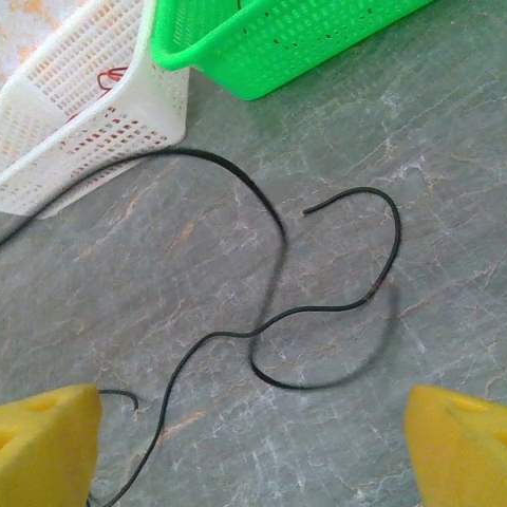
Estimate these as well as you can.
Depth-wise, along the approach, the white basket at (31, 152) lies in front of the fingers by 35.5 cm.
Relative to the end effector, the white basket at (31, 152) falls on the left.
